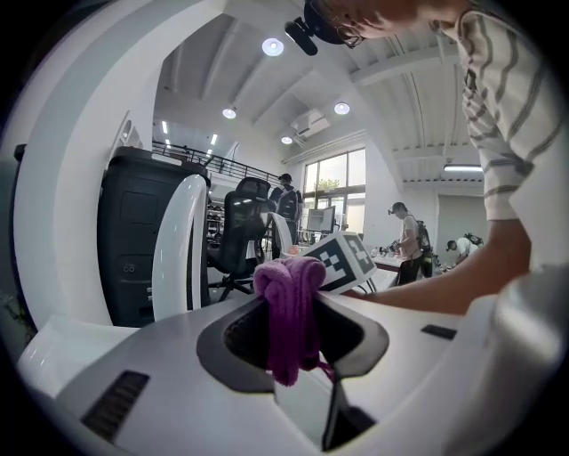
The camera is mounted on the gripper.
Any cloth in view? Yes
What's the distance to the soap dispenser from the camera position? I can't tell, because I don't see any soap dispenser.
